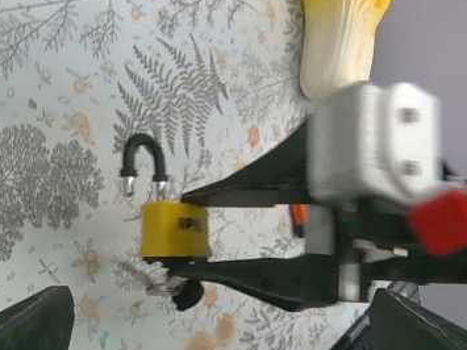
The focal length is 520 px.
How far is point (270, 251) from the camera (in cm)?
54.7
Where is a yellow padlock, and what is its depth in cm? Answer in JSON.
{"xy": [174, 225], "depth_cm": 31.4}
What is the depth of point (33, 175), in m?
0.333
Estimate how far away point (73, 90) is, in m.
0.358
